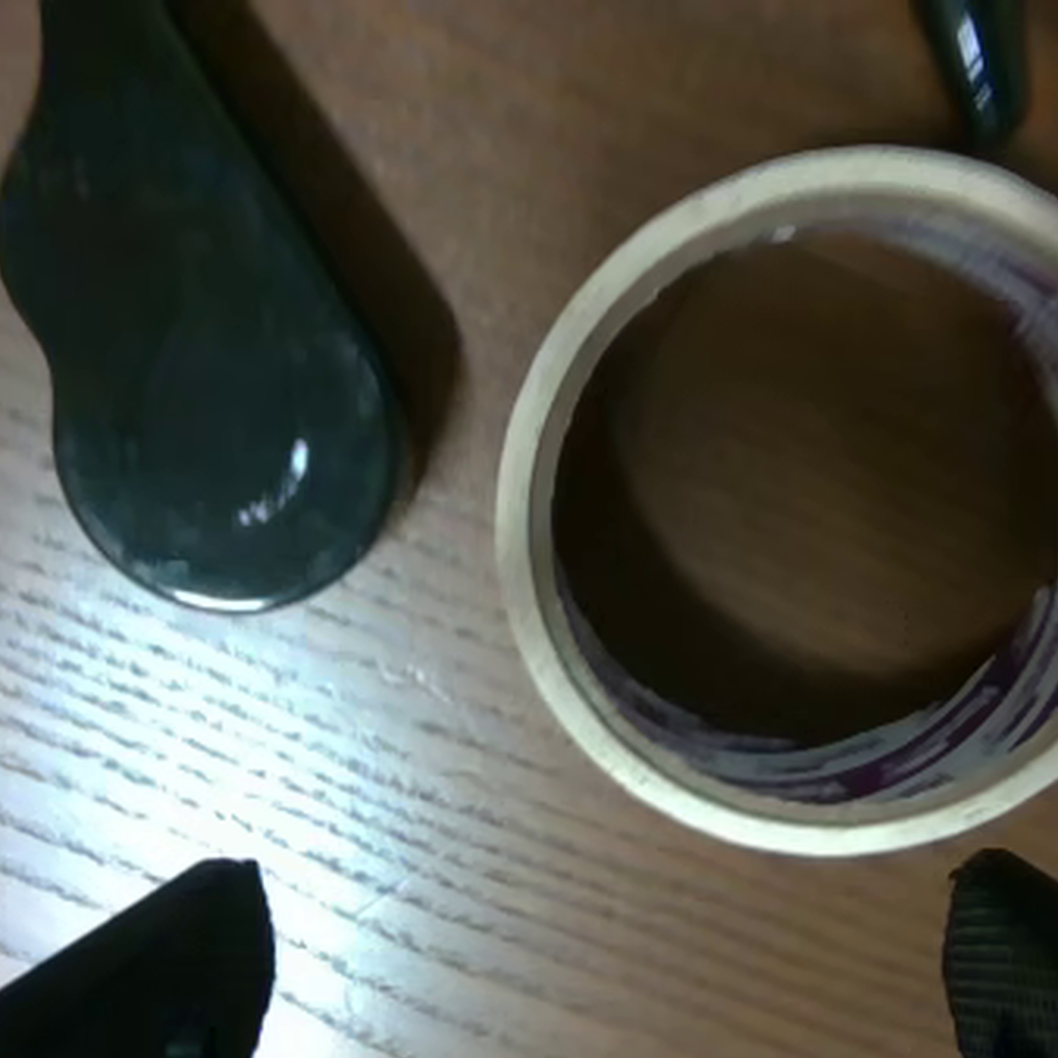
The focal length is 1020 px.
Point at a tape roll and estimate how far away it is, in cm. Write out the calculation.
Position in the image: (874, 793)
Edge pixels: (795, 159), (909, 844)
Apparent size = sqrt((909 - 795)**2 + (844 - 159)**2) = 694 px
Actual size ~ 8.9 cm
Distance from the camera = focal length * actual size / apparent size = 1020 * 8.9 / 694 = 13.1 cm
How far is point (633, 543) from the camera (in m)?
0.15
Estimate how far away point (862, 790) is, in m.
0.14
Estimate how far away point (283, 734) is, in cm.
15.7
